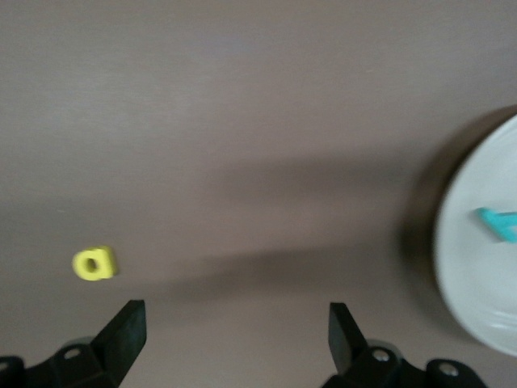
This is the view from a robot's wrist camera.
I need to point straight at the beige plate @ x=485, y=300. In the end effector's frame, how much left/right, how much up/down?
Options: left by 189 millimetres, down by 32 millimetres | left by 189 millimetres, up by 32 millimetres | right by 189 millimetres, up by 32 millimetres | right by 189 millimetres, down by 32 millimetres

right by 189 millimetres, down by 32 millimetres

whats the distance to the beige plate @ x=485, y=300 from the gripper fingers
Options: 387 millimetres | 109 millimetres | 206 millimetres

206 millimetres

